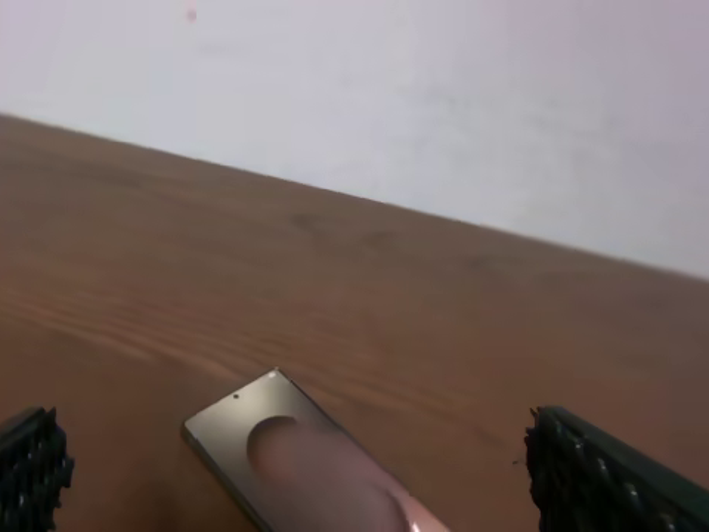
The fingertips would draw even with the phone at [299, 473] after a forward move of 11.5 cm.
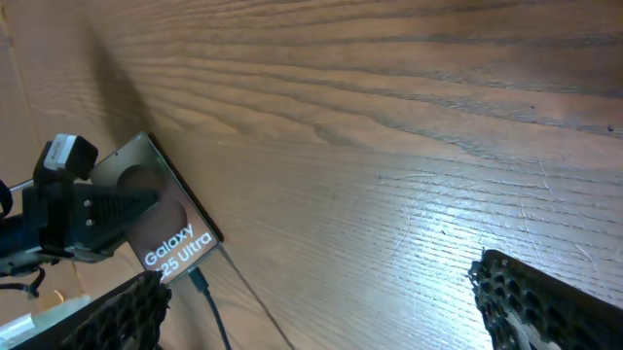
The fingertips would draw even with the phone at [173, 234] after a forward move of 19.6 cm.
